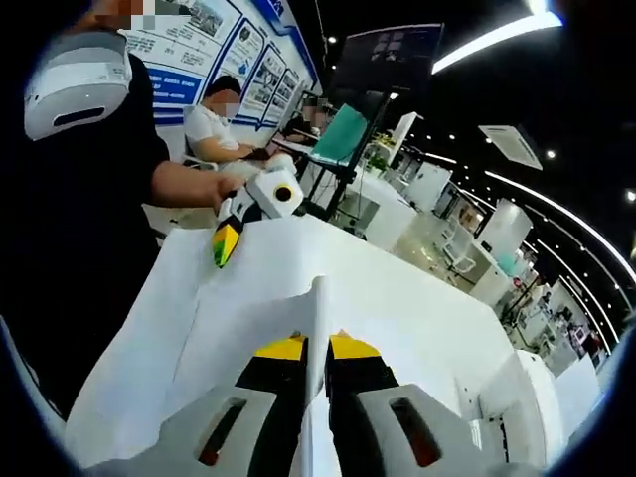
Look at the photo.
depth of the spot at pixel x=245, y=127 - 104.4 inches
depth reading for the spot at pixel x=313, y=69 - 144.0 inches
depth to the spot at pixel x=285, y=352 - 3.3 inches
